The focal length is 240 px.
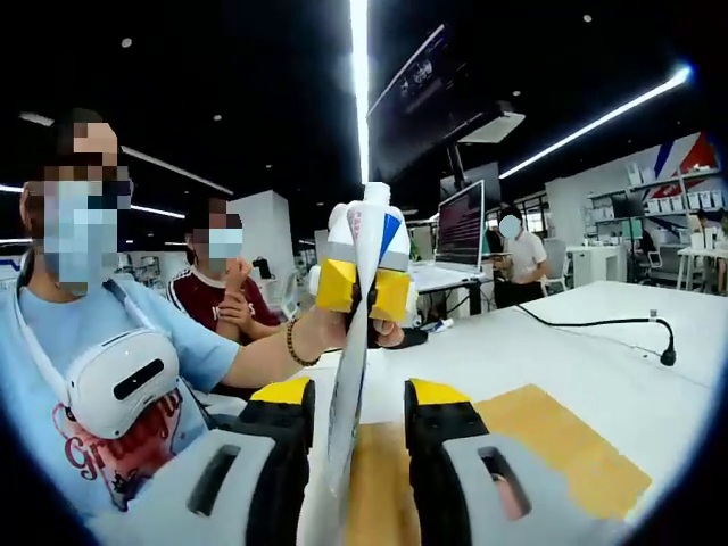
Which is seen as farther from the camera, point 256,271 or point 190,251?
point 256,271

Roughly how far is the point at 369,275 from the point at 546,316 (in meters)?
0.593

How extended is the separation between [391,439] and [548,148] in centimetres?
471.9

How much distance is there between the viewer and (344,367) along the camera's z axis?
8.9 cm

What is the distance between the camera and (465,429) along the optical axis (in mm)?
60

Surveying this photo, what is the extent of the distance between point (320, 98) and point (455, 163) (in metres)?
2.331

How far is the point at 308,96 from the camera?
2.100 metres

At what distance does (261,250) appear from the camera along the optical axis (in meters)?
4.248

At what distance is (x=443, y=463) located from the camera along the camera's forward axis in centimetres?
4.6

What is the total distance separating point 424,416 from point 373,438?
0.150 metres

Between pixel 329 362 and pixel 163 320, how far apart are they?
31.2 centimetres

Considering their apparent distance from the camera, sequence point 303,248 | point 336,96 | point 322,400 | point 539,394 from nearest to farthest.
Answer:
point 539,394
point 322,400
point 336,96
point 303,248

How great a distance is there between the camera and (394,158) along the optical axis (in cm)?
80.9

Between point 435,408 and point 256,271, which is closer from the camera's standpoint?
point 435,408

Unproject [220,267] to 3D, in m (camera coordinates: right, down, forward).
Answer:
(-0.369, -0.013, 0.553)

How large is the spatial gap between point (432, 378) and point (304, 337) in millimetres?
203

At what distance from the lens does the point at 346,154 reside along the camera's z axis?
3595 millimetres

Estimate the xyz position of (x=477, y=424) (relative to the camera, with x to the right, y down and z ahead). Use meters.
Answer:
(0.039, 0.052, 0.062)

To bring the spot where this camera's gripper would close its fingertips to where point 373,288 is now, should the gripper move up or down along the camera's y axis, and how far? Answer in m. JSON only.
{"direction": "up", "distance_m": 0.049}

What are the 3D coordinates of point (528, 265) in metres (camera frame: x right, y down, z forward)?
(1.454, -0.062, 1.718)

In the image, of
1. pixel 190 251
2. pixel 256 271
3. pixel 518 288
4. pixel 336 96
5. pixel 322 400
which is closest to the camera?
pixel 322 400

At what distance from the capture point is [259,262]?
4.011m

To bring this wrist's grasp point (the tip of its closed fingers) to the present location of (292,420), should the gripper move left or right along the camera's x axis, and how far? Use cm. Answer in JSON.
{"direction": "left", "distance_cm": 3.5}

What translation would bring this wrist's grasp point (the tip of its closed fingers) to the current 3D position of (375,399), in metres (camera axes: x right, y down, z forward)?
(0.009, 0.118, 0.167)

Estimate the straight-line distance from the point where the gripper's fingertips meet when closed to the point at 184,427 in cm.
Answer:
25.5

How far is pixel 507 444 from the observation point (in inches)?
1.84

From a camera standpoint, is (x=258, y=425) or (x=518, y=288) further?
(x=518, y=288)
